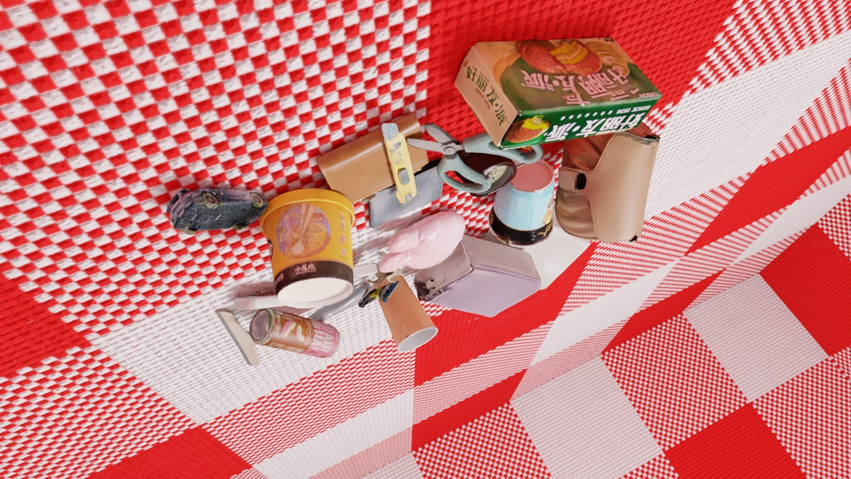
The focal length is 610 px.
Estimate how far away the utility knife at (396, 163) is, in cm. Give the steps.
Opposite edges: (391, 122), (408, 202)
Actual span parallel to the image plane ≈ 10.1 cm
Span in the image = √((408 − 391)² + (202 − 122)²) = 82 px
Distance from the camera = focal length × actual span / span in the image = 610 × 10.1 / 82 = 75.1 cm
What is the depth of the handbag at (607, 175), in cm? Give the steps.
Opposite edges: (607, 133), (607, 241)
Actual span parallel to the image plane ≈ 16.5 cm
Span in the image = 241 − 133 = 108 px
Distance from the camera = focal length × actual span / span in the image = 610 × 16.5 / 108 = 93.2 cm
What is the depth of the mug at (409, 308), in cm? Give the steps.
Opposite edges: (380, 273), (412, 349)
Actual span parallel to the image plane ≈ 14.8 cm
Span in the image = √((412 − 380)² + (349 − 273)²) = 82 px
Distance from the camera = focal length × actual span / span in the image = 610 × 14.8 / 82 = 110.1 cm
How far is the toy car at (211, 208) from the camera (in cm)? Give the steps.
Opposite edges: (166, 212), (265, 208)
Actual span parallel to the image plane ≈ 11.2 cm
Span in the image = √((265 − 166)² + (212 − 208)²) = 99 px
Distance from the camera = focal length × actual span / span in the image = 610 × 11.2 / 99 = 69.0 cm
